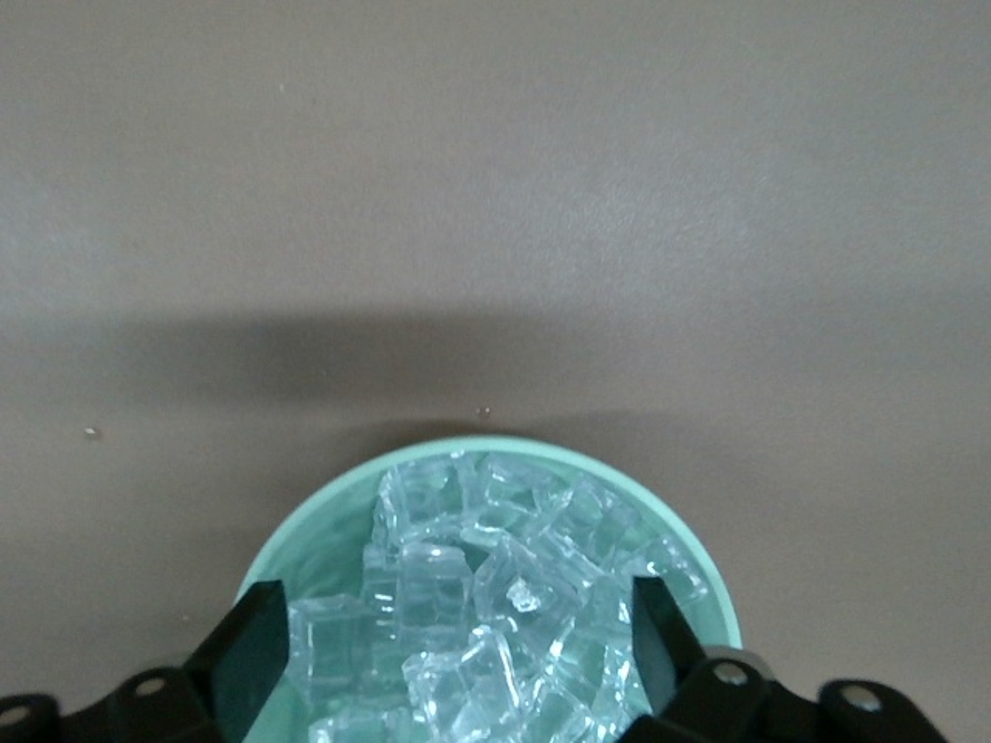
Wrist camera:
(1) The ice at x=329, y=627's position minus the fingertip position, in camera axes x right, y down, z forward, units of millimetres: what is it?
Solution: (-37, 12, 5)
